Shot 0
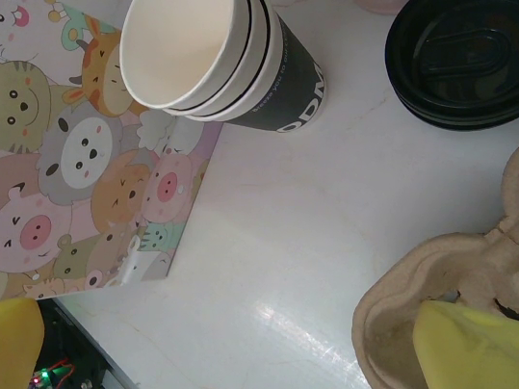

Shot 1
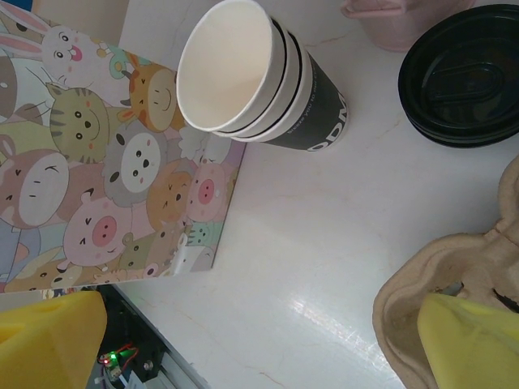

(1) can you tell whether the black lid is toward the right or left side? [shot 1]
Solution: Right
